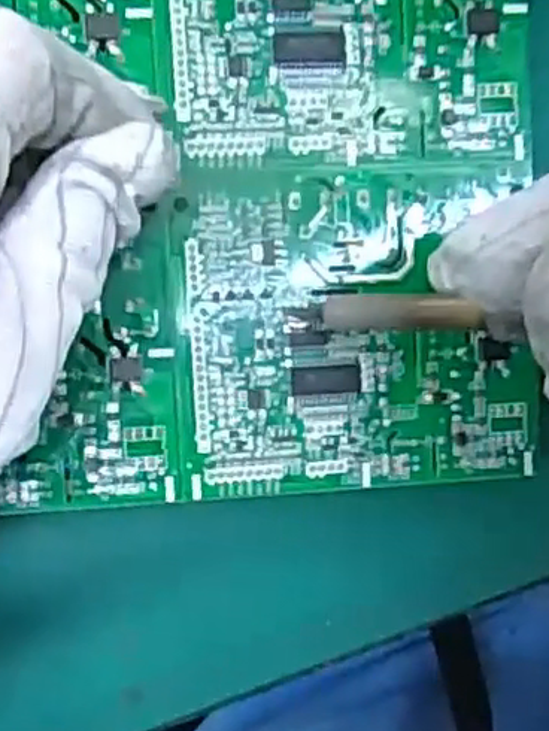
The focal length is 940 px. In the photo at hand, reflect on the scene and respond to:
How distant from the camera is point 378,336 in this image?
25.2cm

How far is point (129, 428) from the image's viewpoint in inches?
9.36

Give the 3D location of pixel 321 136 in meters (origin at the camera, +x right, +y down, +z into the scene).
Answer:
(0.012, -0.058, 0.251)

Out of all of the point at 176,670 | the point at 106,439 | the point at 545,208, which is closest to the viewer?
the point at 545,208

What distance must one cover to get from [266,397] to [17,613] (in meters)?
0.092

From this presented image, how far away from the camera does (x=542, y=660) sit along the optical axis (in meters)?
0.472

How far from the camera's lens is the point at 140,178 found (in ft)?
0.658

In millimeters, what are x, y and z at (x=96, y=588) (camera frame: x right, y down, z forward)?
(-50, 63, 257)

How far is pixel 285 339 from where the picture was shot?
24.7 cm

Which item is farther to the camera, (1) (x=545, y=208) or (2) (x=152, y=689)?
(2) (x=152, y=689)

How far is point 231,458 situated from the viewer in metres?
0.242

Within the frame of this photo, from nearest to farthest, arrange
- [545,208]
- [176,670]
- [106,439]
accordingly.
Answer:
[545,208]
[106,439]
[176,670]

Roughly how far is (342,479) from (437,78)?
0.350 ft

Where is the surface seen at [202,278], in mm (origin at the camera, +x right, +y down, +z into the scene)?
(-19, -22, 244)

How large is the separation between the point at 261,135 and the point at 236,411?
70mm

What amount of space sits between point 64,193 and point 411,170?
100 millimetres

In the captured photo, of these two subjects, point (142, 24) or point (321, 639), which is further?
point (321, 639)

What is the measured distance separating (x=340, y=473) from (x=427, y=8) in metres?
0.122

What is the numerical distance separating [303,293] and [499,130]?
6.7 centimetres

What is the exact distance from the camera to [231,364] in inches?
9.60

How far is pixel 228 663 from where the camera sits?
0.870 ft

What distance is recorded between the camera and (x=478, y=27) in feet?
0.854
